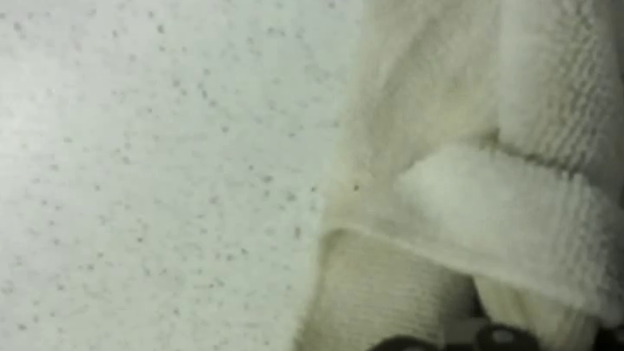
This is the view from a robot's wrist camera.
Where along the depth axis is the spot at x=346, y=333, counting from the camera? I'd say 17.3 cm.
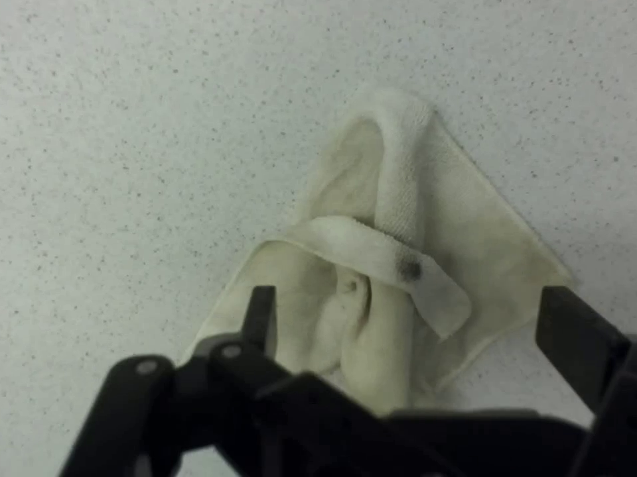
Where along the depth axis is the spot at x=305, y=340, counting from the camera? I'd say 32.4 cm.
